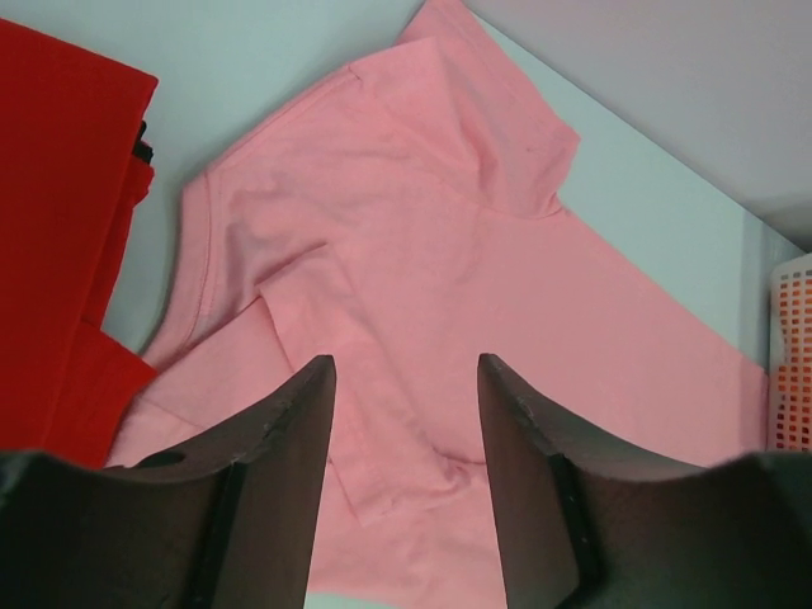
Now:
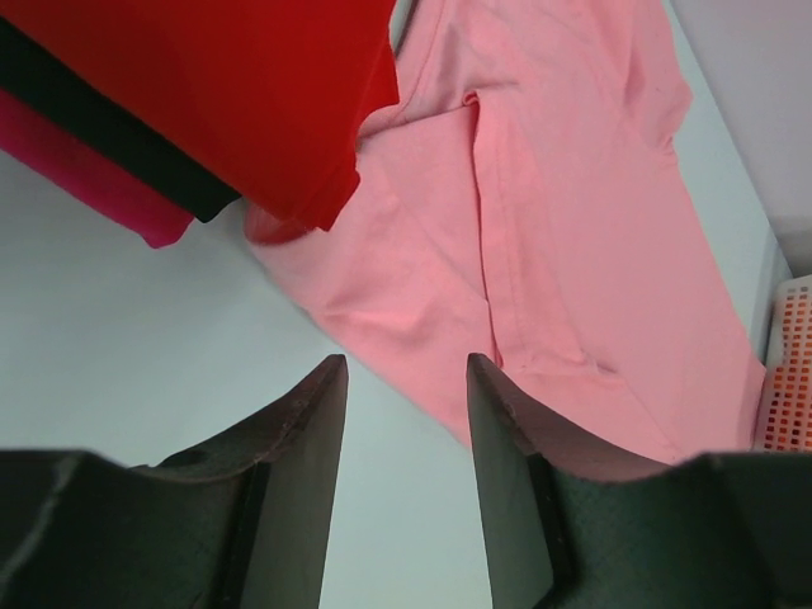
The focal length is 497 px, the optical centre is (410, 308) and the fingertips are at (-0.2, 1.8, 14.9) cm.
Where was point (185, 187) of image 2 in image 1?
out of view
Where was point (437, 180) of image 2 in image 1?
[240, 385]
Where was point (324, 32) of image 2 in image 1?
out of view
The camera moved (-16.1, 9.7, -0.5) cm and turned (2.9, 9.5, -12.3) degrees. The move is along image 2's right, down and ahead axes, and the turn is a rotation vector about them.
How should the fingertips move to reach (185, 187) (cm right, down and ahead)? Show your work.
In image 1: out of view, so can't triangulate
Depth ≈ 14.2 cm
Right of the camera = (x − centre x) × depth ÷ focal length = (185 − 410) × 14.2 ÷ 497 = -6.4 cm
Down from the camera = (y − centre y) × depth ÷ focal length = (187 − 308) × 14.2 ÷ 497 = -3.5 cm
Offset = (right, down, depth) − fingertips = (-6.4, -3.5, 14.2) − (-0.2, 1.8, 14.9) = (-6.2, -5.3, -0.7) cm
Is that point where the fingertips would close? no
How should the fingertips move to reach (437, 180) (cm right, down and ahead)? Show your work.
In image 1: (240, 385)
Lens distortion: small
With the camera's turn undone = (240, 385) rotated by (-2.9, -9.5, 12.3) degrees = (123, 367)
Parallax in x = 123 − 437 = -314 px
Pixels from centre = 123 − 410 = -287 px
Depth = (focal length × move right − pixels from centre × move ahead) ÷ parallax = (497 × (-16.1) − (-287) × (-0.5)) ÷ (-314) = (-8001.7 − 143.5) ÷ (-314) = -8145.2 ÷ (-314) = 25.9 cm
Right of the camera = (x − centre x) × depth ÷ focal length = (437 − 410) × 25.9 ÷ 497 = 1.4 cm
Down from the camera = (y − centre y) × depth ÷ focal length = (180 − 308) × 25.9 ÷ 497 = -6.7 cm
Offset = (right, down, depth) − fingertips = (1.4, -6.7, 25.9) − (-0.2, 1.8, 14.9) = (1.6, -8.5, 11.0) cm
Is that point where the fingertips would close? no
